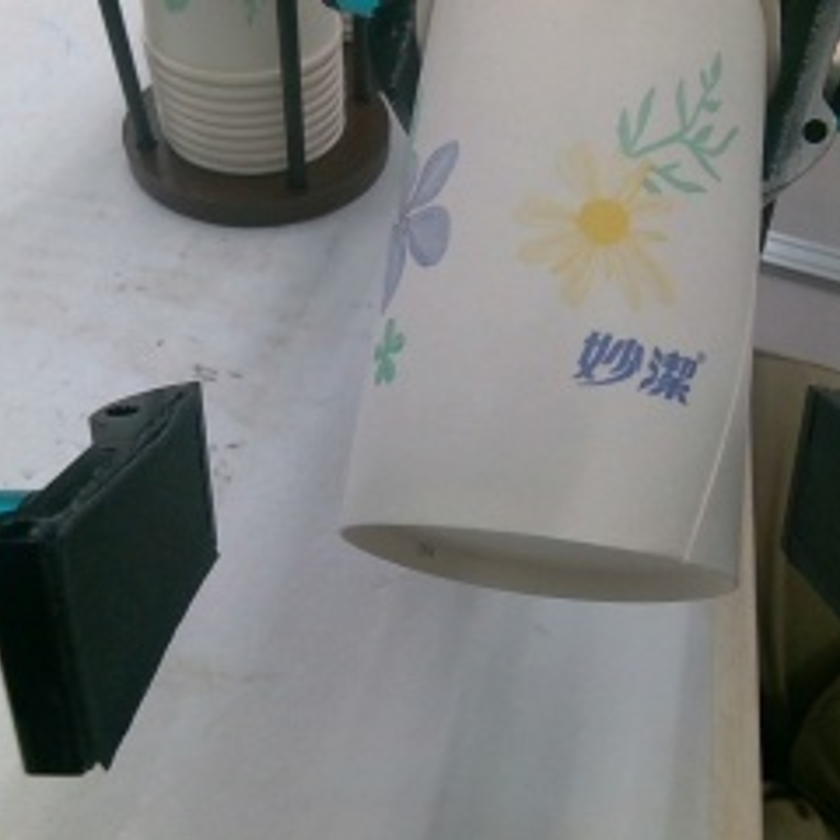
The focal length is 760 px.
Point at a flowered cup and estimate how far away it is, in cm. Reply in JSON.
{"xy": [547, 470], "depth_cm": 8.7}
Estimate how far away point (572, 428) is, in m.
0.087
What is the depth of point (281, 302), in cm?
26.7
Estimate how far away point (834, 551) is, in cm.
9.3
